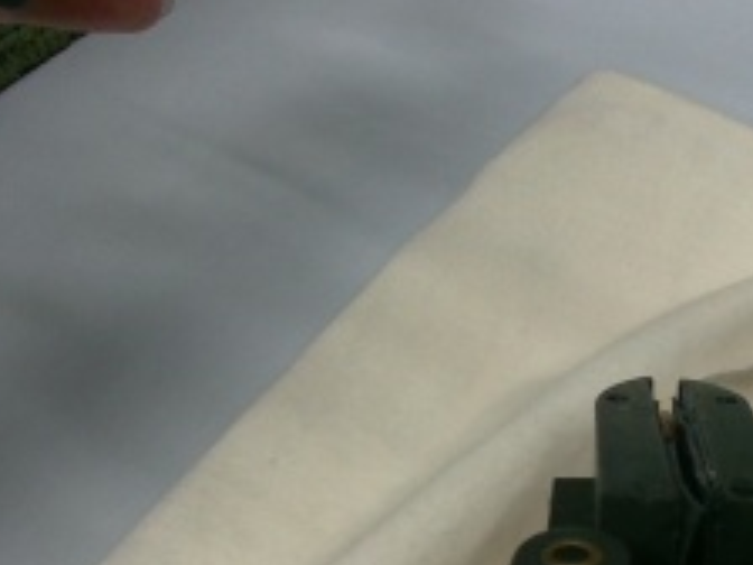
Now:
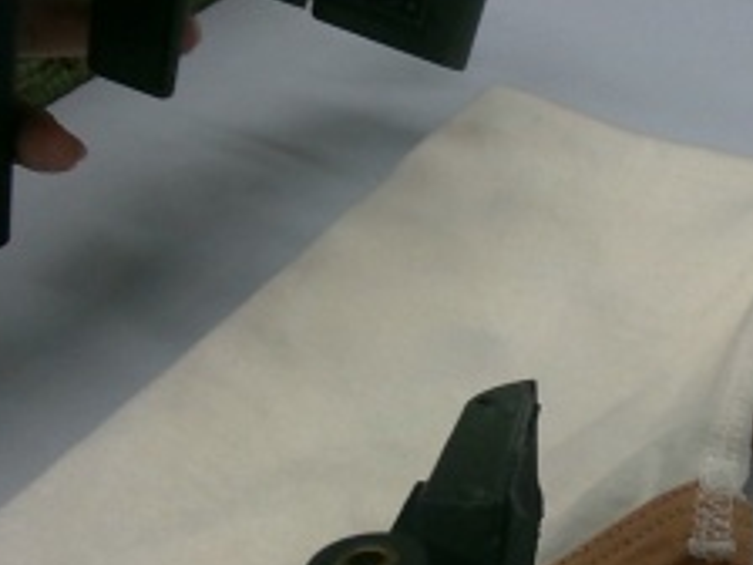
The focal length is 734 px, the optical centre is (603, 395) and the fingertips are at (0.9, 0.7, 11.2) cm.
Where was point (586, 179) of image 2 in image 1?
[730, 207]
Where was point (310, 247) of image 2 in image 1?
[363, 294]
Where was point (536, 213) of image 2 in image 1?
[664, 253]
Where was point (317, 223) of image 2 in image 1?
[363, 270]
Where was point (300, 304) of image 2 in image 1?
[359, 371]
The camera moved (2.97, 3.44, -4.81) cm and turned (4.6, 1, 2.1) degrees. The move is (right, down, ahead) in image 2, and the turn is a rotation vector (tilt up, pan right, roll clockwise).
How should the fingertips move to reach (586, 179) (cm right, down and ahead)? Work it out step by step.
Same point in image 1: (730, 207)
Lens distortion: small
Corrected for the turn = (730, 207) rotated by (-4.6, -1, -2.1) degrees = (709, 265)
Shift in x = 709 - 586 = 123 px
Pixels from centre = 709 - 603 = 106 px
Depth = (focal length * move right - pixels from centre * move ahead) / shift = (734 * 2.97 - 106 * (-4.81)) / 123 = (2179.98 - (-509.86)) / 123 = 2689.84 / 123 = 21.9 cm
Right of the camera = (x - centre x) * depth / focal length = (586 - 603) * 21.9 / 734 = -0.5 cm
Down from the camera = (y - centre y) * depth / focal length = (179 - 395) * 21.9 / 734 = -6.4 cm
Offset = (right, down, depth) - fingertips = (-0.5, -6.4, 21.9) - (0.9, 0.7, 11.2) = (-1.4, -7.1, 10.7) cm
Is that point where the fingertips would close? no
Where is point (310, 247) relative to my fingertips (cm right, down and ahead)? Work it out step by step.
Same point in image 1: (363, 294)
Lens distortion: small
Corrected for the turn = (363, 294) rotated by (-4.6, -1, -2.1) degrees = (348, 362)
Shift in y = 362 - 247 = 115 px
Pixels from centre = 362 - 395 = -33 px
Depth = (focal length * move down - pixels from centre * move ahead) / shift = (734 * 3.44 - (-33) * (-4.81)) / 115 = (2524.96 - 158.73) / 115 = 2366.23 / 115 = 20.6 cm
Right of the camera = (x - centre x) * depth / focal length = (310 - 603) * 20.6 / 734 = -8.2 cm
Down from the camera = (y - centre y) * depth / focal length = (247 - 395) * 20.6 / 734 = -4.2 cm
Offset = (right, down, depth) - fingertips = (-8.2, -4.2, 20.6) - (0.9, 0.7, 11.2) = (-9.1, -4.9, 9.4) cm
Is that point where the fingertips would close? no
